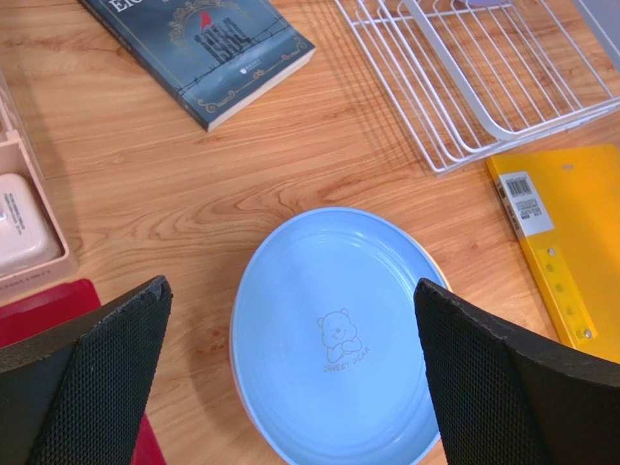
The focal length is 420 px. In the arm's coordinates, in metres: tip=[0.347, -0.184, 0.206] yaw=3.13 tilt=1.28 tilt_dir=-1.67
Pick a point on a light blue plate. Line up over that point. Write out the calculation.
Light blue plate: pixel (326, 349)
Going straight down, the gripper lands at: (232, 345)
Error right in the image ≈ 0.076 m
Error up in the image ≈ 0.004 m
Image right, in the arm's axes = (cos(yaw), sin(yaw)) = (cos(3.13), sin(3.13)) = (-1.000, 0.012)
Image up, in the arm's axes = (-sin(yaw), cos(yaw)) = (-0.012, -1.000)
Move = error right · image right + error up · image up = 0.076 · (-1.000, 0.012) + 0.004 · (-0.012, -1.000) = (-0.076, -0.003) m
New position = tip + move = (0.347, -0.184) + (-0.076, -0.003) = (0.271, -0.187) m
Distance to move = √((-0.076)² + (-0.003)²) = 0.076 m
Lined up before the move (within 0.02 m)? 0.076 ≥ 0.02, so no
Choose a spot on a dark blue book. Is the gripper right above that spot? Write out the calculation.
Dark blue book: pixel (219, 49)
Going straight down, the gripper lands at: (232, 345)
Error right in the image ≈ -0.027 m
Error up in the image ≈ 0.274 m
Image right, in the arm's axes = (cos(yaw), sin(yaw)) = (cos(3.13), sin(3.13)) = (-1.000, 0.012)
Image up, in the arm's axes = (-sin(yaw), cos(yaw)) = (-0.012, -1.000)
Move = error right · image right + error up · image up = -0.027 · (-1.000, 0.012) + 0.274 · (-0.012, -1.000) = (0.024, -0.274) m
New position = tip + move = (0.347, -0.184) + (0.024, -0.274) = (0.371, -0.458) m
Distance to move = √(0.024² + (-0.274)²) = 0.275 m
Lined up (within 0.02 m)? 0.275 ≥ 0.02, so no
